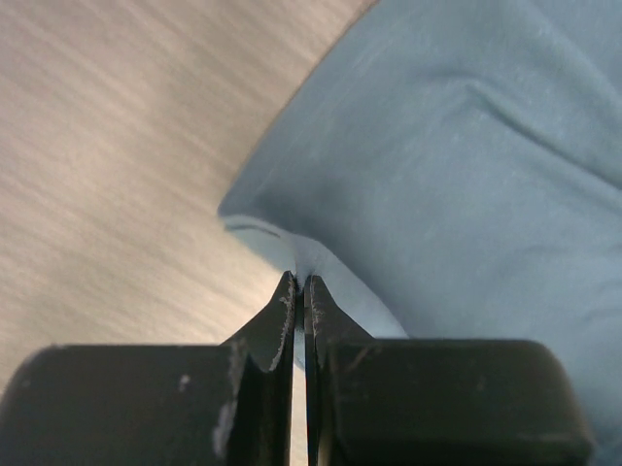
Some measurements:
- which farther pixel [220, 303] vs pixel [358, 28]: pixel [220, 303]
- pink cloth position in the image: can't see any pink cloth
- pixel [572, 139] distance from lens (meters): 0.24
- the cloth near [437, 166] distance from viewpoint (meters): 0.24
